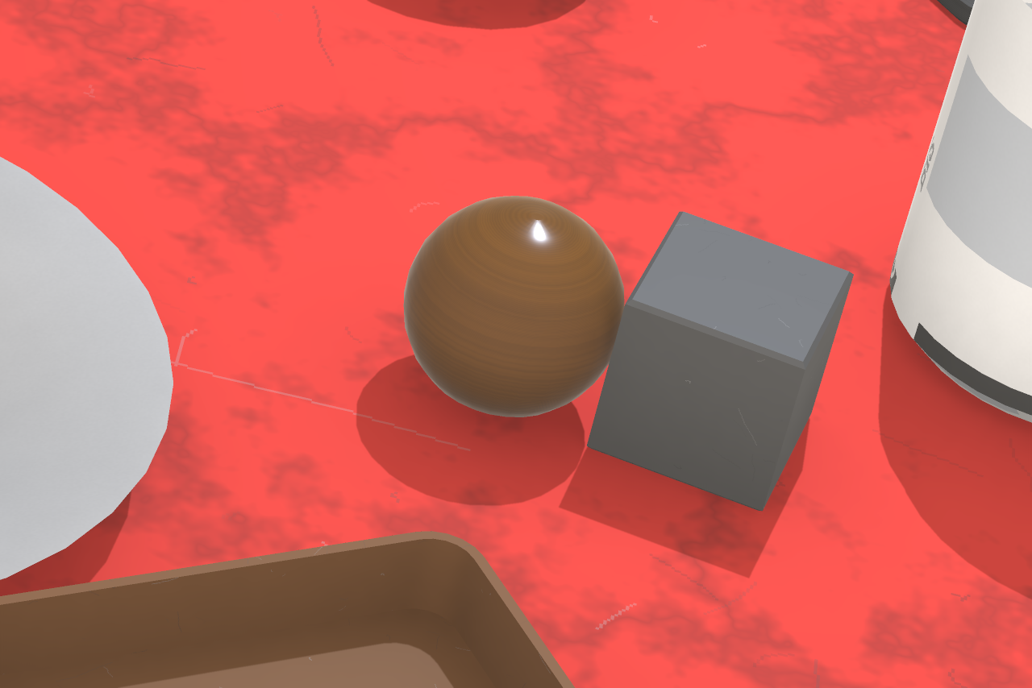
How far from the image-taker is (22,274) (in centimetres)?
105.8

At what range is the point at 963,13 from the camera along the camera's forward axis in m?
1.253

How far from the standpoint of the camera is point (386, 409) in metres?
1.065

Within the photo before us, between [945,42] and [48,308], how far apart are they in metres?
0.303

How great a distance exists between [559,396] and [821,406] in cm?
7.8

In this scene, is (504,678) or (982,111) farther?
(982,111)

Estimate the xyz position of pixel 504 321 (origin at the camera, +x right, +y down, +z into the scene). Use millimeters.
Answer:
(-3, -5, 1039)

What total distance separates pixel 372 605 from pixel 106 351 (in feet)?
0.293

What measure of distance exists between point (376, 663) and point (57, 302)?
0.123 metres

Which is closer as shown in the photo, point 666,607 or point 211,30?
point 666,607

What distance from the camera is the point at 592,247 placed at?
105.2cm

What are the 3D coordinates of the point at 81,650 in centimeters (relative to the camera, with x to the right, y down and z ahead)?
(-8.9, 6.3, 96.7)

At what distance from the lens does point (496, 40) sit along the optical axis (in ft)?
3.940

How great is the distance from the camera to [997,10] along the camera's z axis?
1.075 metres

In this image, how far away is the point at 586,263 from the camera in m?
1.047

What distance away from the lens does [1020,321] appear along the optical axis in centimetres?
109.4
